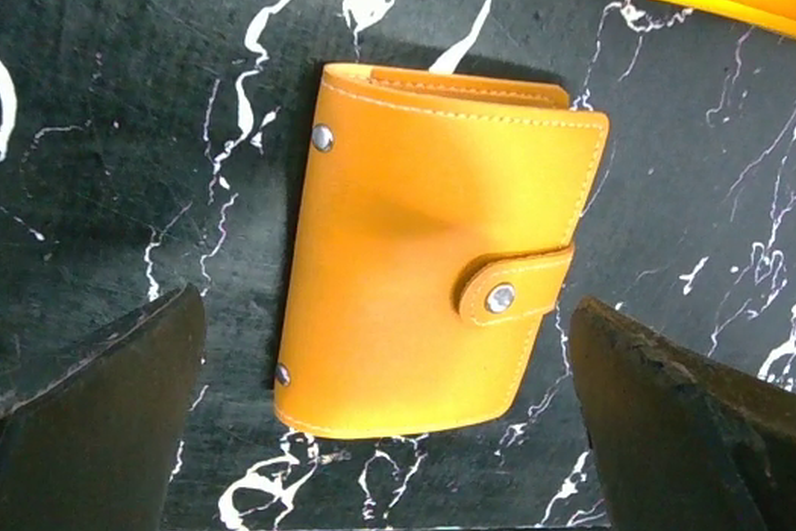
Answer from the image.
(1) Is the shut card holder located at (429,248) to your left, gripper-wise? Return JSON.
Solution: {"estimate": false}
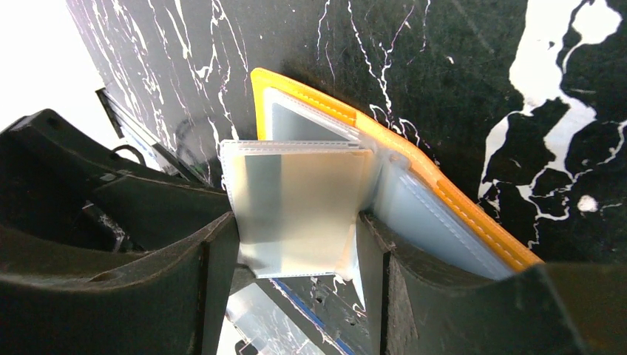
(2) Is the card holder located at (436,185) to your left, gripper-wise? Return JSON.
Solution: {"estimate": false}
